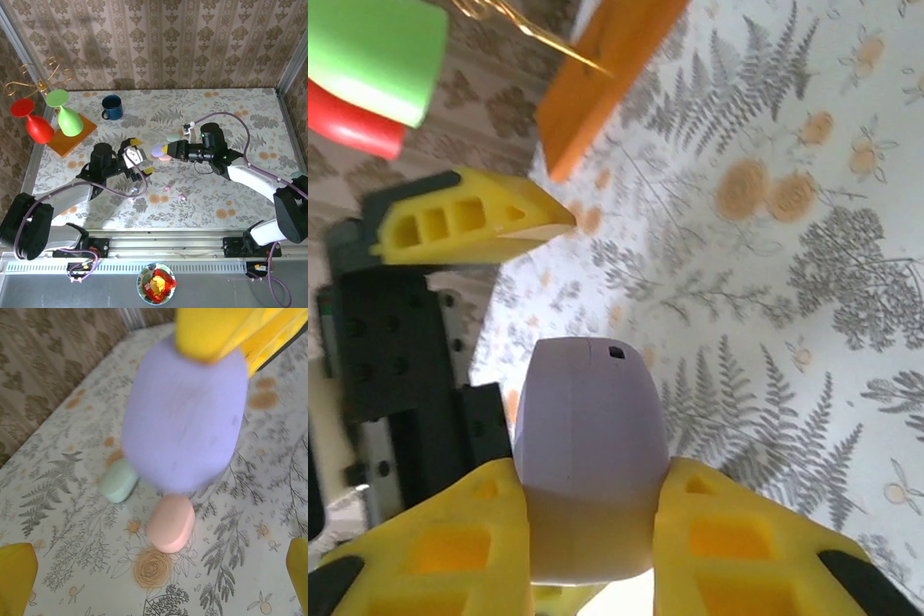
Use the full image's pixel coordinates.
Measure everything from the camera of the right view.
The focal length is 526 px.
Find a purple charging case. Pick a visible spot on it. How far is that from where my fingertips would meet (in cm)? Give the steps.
Where the fingertips would meet: at (589, 493), depth ≈ 9.3 cm
Purple charging case: at (590, 435), depth ≈ 8.6 cm
Ahead = object depth - fingertip depth = 8.6 - 9.3 = -0.7 cm
Right of the fingertips ≈ 0.0 cm
Down from the fingertips ≈ -1.2 cm
Total distance = √(ahead² + right² + down²) = √((-0.7)² + 0.0² + (-1.2)²) = 1.4 cm
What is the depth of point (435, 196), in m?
0.169
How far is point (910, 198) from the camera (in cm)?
23.7
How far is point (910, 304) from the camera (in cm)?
22.8
